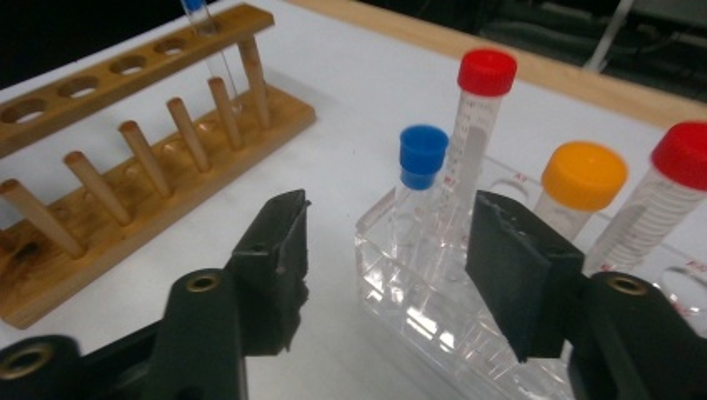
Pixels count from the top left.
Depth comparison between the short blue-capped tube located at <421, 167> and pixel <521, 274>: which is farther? The short blue-capped tube located at <421, 167>
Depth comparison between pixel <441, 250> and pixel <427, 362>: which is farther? Pixel <427, 362>
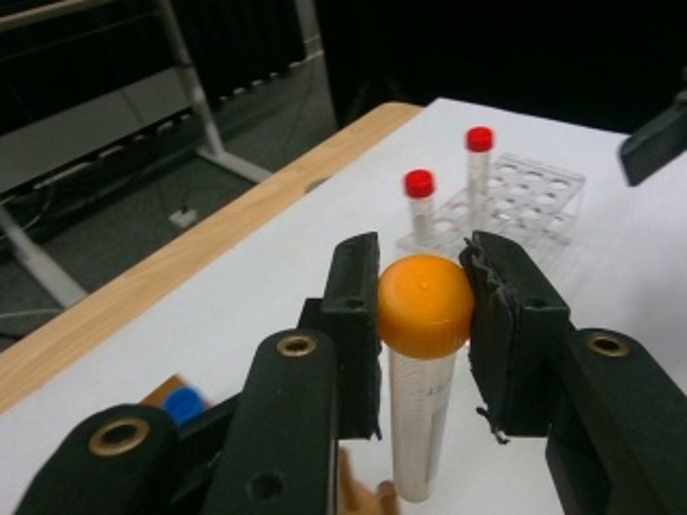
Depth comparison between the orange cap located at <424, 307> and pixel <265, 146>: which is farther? Pixel <265, 146>
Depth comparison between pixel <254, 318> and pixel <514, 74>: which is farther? Pixel <514, 74>
